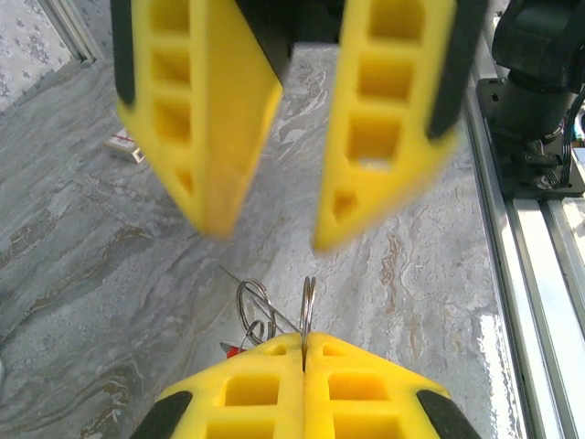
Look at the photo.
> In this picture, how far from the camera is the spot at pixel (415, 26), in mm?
70 millimeters
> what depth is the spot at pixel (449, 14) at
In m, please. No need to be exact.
0.06 meters
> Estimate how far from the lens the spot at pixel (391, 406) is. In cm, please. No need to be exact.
6 centimeters
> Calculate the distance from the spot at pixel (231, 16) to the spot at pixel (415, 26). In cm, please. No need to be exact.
4 centimeters
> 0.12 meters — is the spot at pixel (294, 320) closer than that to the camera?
no
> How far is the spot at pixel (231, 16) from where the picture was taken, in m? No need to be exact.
0.09 meters
